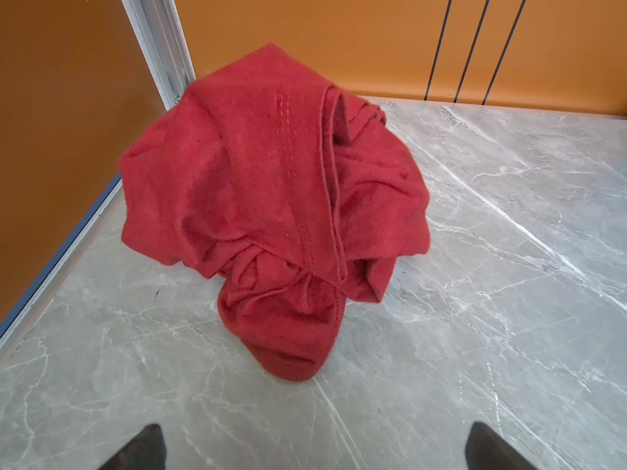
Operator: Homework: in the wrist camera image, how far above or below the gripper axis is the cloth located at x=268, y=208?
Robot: 0.042 meters up.
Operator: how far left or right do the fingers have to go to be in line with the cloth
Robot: 0.022 meters left.
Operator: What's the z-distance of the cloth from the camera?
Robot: 0.151 meters.
